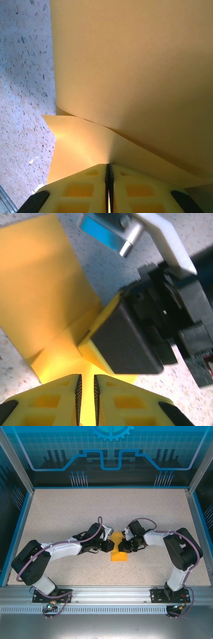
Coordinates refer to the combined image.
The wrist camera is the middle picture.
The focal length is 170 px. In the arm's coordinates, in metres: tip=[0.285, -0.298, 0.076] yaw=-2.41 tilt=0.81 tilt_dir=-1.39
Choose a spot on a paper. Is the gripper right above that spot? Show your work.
Paper: pixel (28, 279)
Spot straight below the gripper: (52, 371)
Gap right in the image ≈ -0.026 m
Gap up in the image ≈ 0.079 m
Image right, in the arm's axes = (cos(yaw), sin(yaw)) = (cos(-2.41), sin(-2.41)) = (-0.744, -0.668)
Image up, in the arm's axes = (-sin(yaw), cos(yaw)) = (0.668, -0.744)
Move = gap right · image right + gap up · image up = -0.026 · (-0.744, -0.668) + 0.079 · (0.668, -0.744) = (0.072, -0.041) m
Goal = tip + move = (0.285, -0.298) + (0.072, -0.041) = (0.357, -0.339) m
Length of the move = √(0.072² + (-0.041)²) = 0.083 m
Lined up (within 0.02 m)? 0.083 ≥ 0.02, so no
